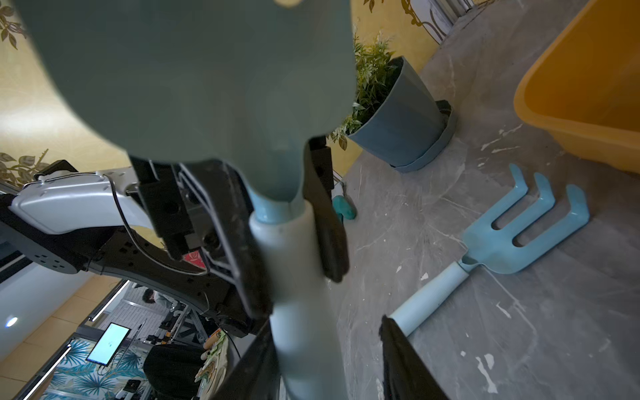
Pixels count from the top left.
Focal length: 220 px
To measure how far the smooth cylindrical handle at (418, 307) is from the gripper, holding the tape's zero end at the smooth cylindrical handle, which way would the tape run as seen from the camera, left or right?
Left
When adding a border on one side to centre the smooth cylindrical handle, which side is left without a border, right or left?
Left
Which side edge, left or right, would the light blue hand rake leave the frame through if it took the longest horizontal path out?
Left
